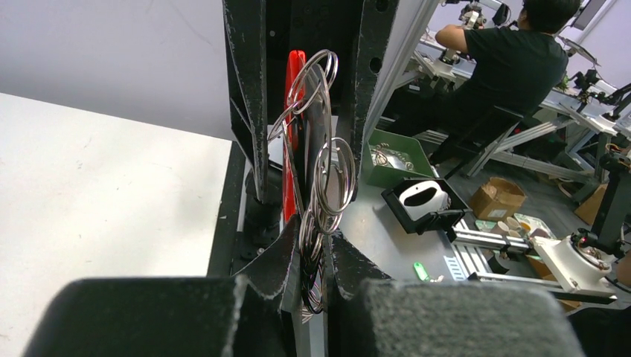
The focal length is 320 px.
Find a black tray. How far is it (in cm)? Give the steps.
Pixel: (437, 221)
Endpoints: (409, 178), (452, 240)
Size in pixels = √((452 − 409)² + (240 − 178)²) = 75 px
Physical size ≈ 18.2 cm
Distance = focal length × physical size / size in pixels = 320 × 18.2 / 75 = 77.7 cm
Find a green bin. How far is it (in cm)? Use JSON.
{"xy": [382, 176], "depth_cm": 82.7}
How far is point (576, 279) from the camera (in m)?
0.761
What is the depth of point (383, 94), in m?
0.789
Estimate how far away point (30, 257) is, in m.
0.445
